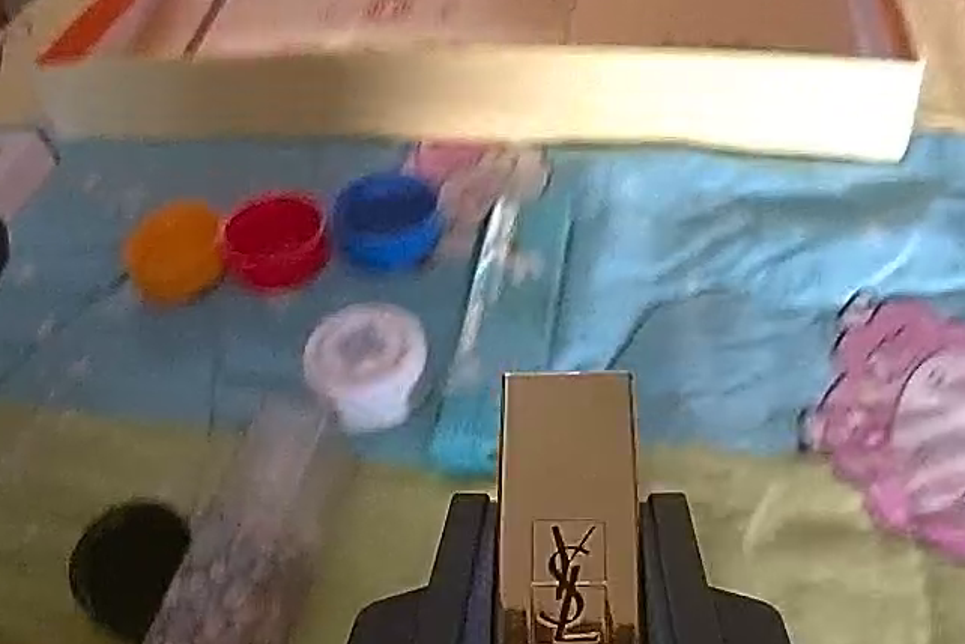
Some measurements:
Looking from the camera, where would a wedge on the blue cap at column 387, row 218 stop it from drifting sideways into the gold YSL lipstick tube, right or left?
right
Printing this photo line by line beginning at the top, would the gold YSL lipstick tube start printing earlier than the blue cap at column 387, row 218?
no
From the camera's view, to catch the blue cap at column 387, row 218 before it topples sideways into the gold YSL lipstick tube, put the support on its left or right side?
right
With a depth crop keeping only points closer than some threshold, which of the gold YSL lipstick tube or the blue cap at column 387, row 218 could be kept while the other is removed?
the gold YSL lipstick tube
